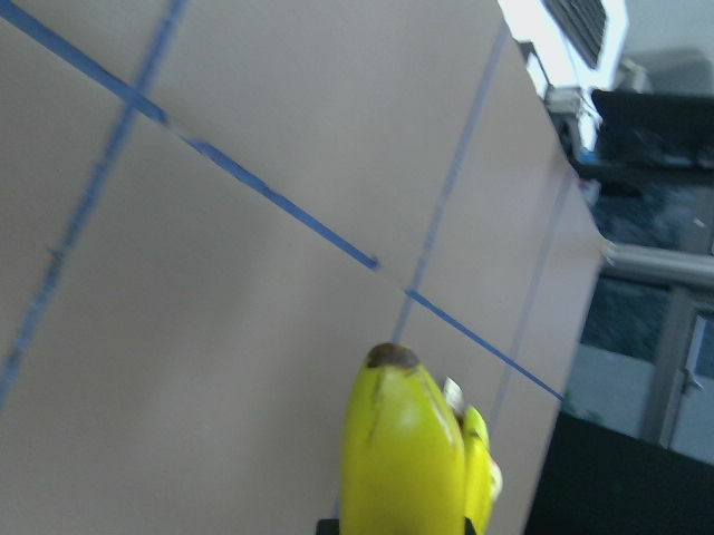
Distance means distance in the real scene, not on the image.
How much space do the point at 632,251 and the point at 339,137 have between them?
109.4cm

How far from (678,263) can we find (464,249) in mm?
810

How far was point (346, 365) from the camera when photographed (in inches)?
22.19

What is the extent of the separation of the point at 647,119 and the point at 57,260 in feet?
3.369

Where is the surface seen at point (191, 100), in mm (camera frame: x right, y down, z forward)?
(-117, -120, 365)

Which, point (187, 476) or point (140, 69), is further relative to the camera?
point (187, 476)

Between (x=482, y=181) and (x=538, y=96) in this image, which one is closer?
(x=482, y=181)

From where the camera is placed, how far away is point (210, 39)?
14.47 inches

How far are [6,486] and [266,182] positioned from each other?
0.899 feet

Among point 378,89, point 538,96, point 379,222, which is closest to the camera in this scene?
point 378,89

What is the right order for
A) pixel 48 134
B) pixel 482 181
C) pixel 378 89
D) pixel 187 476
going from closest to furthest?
pixel 48 134 < pixel 187 476 < pixel 378 89 < pixel 482 181

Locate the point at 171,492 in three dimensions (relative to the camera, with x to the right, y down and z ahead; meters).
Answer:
(-0.148, 0.177, 0.413)

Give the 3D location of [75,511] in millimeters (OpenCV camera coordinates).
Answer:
(-193, 165, 353)

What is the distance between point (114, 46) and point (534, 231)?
2.552 feet

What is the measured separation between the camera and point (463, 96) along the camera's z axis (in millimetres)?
654

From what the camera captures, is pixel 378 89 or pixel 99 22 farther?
pixel 378 89

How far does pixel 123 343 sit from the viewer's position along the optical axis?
14.13 inches

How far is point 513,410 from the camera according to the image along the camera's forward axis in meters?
1.024

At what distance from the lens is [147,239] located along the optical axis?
1.177ft

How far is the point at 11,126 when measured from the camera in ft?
0.931

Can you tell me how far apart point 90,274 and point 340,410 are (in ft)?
1.053

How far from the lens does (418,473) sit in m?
0.122

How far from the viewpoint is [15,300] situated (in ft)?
0.987
